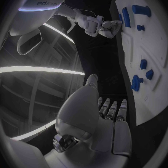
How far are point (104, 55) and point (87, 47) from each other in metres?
0.50

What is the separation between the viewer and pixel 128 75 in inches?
10.49

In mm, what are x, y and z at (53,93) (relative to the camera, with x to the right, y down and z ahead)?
(-1439, 357, 2219)

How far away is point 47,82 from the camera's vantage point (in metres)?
2.11

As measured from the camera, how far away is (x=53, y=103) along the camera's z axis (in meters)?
2.37

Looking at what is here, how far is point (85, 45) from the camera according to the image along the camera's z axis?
1.26 m

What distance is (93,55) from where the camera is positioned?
129.1cm

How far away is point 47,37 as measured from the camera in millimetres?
1728

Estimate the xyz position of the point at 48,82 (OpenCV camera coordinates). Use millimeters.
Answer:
(-1699, -44, 2154)

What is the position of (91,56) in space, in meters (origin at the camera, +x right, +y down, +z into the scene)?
(0.215, -0.603, 1.347)

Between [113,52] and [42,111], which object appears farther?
[42,111]

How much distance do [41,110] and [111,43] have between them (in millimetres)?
3193

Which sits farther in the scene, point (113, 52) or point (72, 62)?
point (72, 62)

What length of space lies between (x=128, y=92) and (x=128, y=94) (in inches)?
0.84

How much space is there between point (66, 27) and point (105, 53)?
1068 mm

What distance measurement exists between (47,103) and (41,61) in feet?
5.04

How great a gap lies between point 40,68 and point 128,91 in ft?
5.43

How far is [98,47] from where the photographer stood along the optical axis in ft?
3.60

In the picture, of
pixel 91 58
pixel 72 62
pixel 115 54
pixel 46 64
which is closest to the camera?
pixel 115 54

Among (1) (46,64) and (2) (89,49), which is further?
(1) (46,64)

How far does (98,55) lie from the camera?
3.974 feet

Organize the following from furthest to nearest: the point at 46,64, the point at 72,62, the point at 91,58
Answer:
the point at 72,62 → the point at 46,64 → the point at 91,58

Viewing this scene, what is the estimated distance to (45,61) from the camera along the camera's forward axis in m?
1.88
